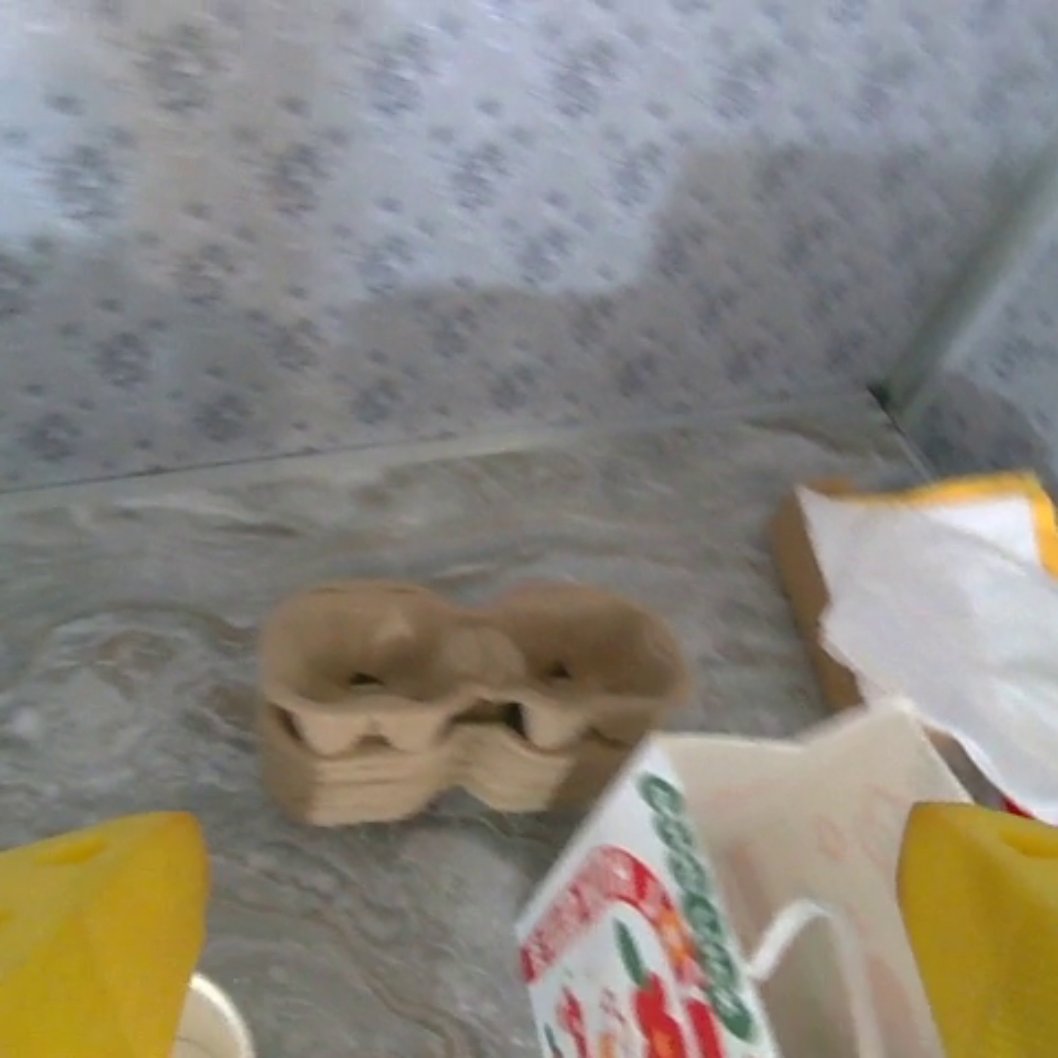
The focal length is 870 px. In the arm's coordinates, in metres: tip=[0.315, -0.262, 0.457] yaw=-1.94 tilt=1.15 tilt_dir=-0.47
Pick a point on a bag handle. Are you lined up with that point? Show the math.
Bag handle: pixel (849, 968)
Where the gripper would land, going straight down: below the image
Offset right in the image ≈ 0.201 m
Offset up in the image ≈ 0.061 m
Image right, in the arm's axes = (cos(yaw), sin(yaw)) = (cos(-1.94), sin(-1.94)) = (-0.361, -0.933)
Image up, in the arm's axes = (-sin(yaw), cos(yaw)) = (0.933, -0.361)
Move = offset right * image right + offset up * image up = 0.201 * (-0.361, -0.933) + 0.061 * (0.933, -0.361) = (-0.016, -0.210) m
Target = tip + move = (0.315, -0.262) + (-0.016, -0.210) = (0.299, -0.472) m
Distance to move = sqrt((-0.016)^2 + (-0.210)^2) = 0.211 m
Lined up (within 0.02 m)? 0.211 >= 0.02, so no
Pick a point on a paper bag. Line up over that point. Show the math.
Paper bag: pixel (635, 964)
Where the gripper would land, going straight down: below the image
Offset right in the image ≈ 0.089 m
Offset up in the image ≈ 0.048 m
Image right, in the arm's axes = (cos(yaw), sin(yaw)) = (cos(-1.94), sin(-1.94)) = (-0.361, -0.933)
Image up, in the arm's axes = (-sin(yaw), cos(yaw)) = (0.933, -0.361)
Move = offset right * image right + offset up * image up = 0.089 * (-0.361, -0.933) + 0.048 * (0.933, -0.361) = (0.013, -0.100) m
Target = tip + move = (0.315, -0.262) + (0.013, -0.100) = (0.328, -0.362) m
Distance to move = sqrt(0.013^2 + (-0.100)^2) = 0.101 m
Lined up already (within 0.02 m)? 0.101 >= 0.02, so no
